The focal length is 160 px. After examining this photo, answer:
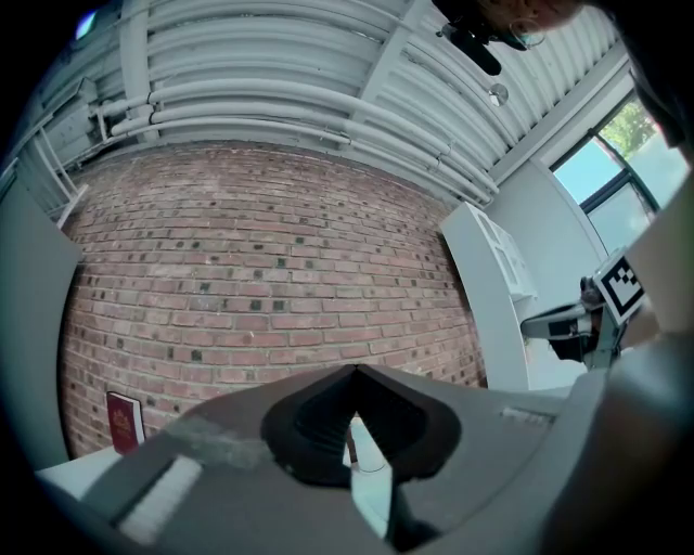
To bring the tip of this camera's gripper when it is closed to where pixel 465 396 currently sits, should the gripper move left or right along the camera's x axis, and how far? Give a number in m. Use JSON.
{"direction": "right", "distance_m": 0.043}

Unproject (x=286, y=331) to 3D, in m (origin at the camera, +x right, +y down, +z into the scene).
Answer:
(-0.225, 0.169, 0.523)

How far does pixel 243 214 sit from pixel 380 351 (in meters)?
0.841

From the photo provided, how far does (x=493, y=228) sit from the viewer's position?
93.2cm

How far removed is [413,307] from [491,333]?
49.3 centimetres

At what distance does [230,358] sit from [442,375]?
0.893m

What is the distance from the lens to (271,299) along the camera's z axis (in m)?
0.545

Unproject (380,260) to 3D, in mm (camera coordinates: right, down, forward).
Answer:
(137, -105, 806)

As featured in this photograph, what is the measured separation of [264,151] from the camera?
85.6 centimetres

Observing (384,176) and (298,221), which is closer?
(298,221)

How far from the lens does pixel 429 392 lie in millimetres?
64

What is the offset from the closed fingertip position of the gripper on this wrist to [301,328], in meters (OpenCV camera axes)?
(-0.186, 0.113, 0.436)

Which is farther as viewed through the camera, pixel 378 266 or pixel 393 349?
pixel 378 266

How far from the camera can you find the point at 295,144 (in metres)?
1.002

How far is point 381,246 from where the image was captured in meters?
0.851

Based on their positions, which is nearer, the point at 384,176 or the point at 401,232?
the point at 401,232

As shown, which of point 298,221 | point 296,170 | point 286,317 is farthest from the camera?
point 296,170

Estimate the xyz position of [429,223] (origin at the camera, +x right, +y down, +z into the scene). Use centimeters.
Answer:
(60.5, -45.5, 117.3)

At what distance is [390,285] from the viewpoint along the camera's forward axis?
30.29 inches

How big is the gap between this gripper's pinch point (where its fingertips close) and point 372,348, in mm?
547

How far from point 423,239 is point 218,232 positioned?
1151 mm

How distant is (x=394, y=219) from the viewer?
1.002m

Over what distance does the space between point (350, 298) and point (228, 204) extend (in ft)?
2.371

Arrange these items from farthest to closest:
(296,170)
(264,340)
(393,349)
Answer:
(296,170) → (393,349) → (264,340)

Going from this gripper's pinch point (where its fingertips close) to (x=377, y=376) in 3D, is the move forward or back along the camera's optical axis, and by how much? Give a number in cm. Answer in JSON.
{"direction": "back", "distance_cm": 2.3}

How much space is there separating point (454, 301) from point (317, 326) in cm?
83.4

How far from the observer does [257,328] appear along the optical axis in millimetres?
488
